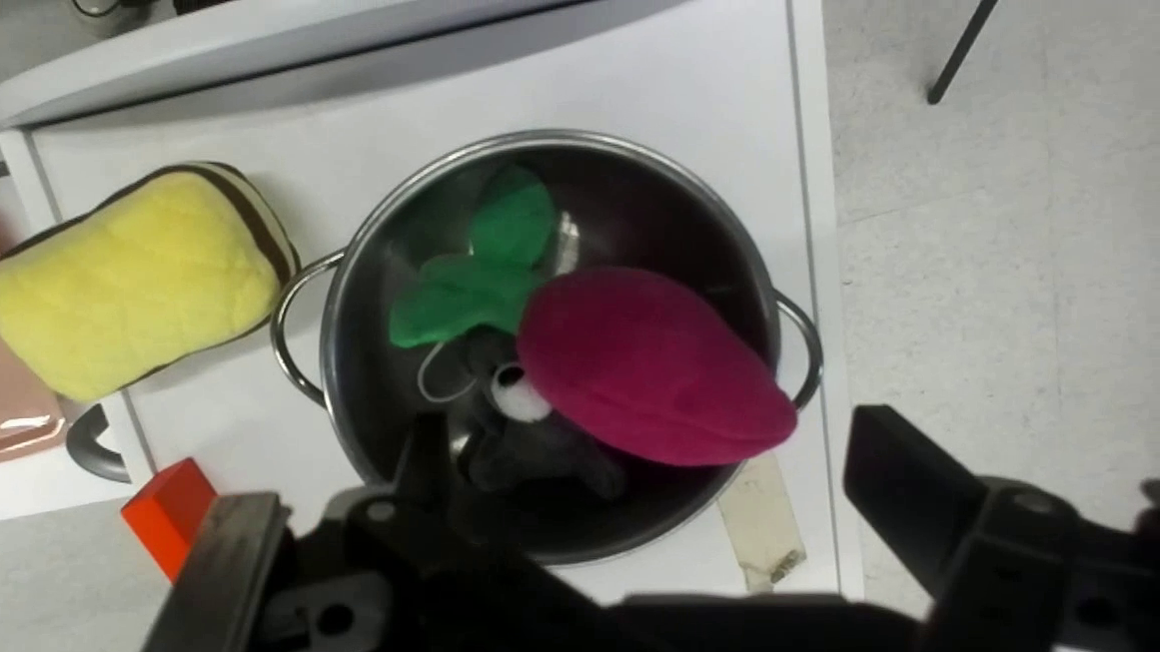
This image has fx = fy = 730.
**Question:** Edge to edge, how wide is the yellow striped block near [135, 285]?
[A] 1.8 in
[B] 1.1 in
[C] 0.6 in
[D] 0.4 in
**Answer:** [A] 1.8 in

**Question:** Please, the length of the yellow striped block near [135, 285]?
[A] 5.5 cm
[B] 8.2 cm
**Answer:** [B] 8.2 cm

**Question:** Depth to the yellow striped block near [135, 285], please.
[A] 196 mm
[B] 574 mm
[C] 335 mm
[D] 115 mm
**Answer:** [A] 196 mm

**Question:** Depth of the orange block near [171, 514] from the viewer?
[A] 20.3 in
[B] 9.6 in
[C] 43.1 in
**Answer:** [B] 9.6 in

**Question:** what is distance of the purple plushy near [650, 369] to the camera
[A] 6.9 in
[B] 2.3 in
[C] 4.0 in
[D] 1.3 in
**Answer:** [A] 6.9 in

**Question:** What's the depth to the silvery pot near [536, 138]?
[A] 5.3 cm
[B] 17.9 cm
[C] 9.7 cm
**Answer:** [B] 17.9 cm

